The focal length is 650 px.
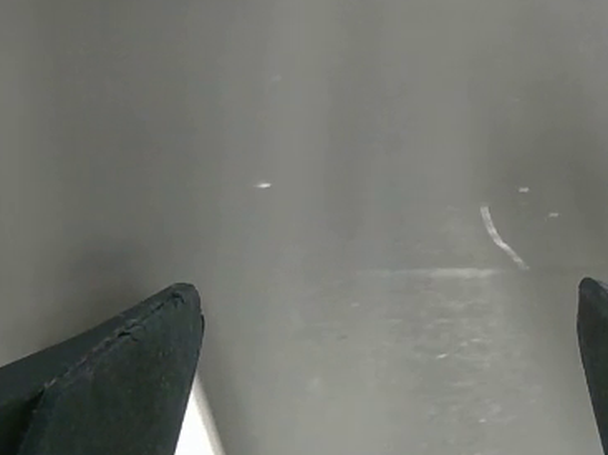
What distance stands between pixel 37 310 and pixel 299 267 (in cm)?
11.2

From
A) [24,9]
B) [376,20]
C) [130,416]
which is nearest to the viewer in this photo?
[130,416]

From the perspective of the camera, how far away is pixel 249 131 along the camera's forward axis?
0.30 metres

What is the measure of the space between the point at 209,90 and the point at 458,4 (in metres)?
0.13

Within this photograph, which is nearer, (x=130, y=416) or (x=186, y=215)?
(x=130, y=416)

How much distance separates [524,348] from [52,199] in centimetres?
23.2

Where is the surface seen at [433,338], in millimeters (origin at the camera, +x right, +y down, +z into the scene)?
(63, 54, 313)

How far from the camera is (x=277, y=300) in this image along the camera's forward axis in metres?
0.30

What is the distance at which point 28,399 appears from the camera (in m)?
0.09

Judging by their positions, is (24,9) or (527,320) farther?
(527,320)

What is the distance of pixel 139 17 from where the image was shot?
0.29 m

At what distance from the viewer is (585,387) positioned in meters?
0.33

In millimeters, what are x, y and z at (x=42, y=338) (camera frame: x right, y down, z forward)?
(-110, 47, 289)

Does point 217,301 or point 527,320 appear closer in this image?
point 217,301

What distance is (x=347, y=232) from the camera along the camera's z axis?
0.31m

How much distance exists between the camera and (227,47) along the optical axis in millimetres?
296

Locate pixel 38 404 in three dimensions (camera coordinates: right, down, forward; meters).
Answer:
(-0.034, 0.023, 0.088)

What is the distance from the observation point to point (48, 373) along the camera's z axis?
9.7cm

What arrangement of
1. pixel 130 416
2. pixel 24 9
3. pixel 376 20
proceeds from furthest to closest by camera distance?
pixel 376 20, pixel 24 9, pixel 130 416

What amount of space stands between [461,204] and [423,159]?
29 mm

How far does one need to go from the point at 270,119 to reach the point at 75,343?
0.660ft

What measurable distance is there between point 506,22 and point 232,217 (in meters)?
0.17

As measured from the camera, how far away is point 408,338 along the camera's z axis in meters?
0.31
